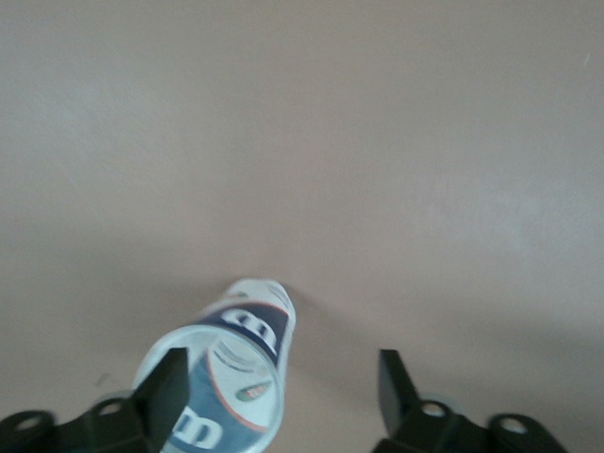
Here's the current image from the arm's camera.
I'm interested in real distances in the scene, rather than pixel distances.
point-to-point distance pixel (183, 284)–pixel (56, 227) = 14.6 cm
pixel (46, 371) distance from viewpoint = 41.3 cm
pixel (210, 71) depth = 39.9 cm
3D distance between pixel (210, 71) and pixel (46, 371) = 35.6 cm
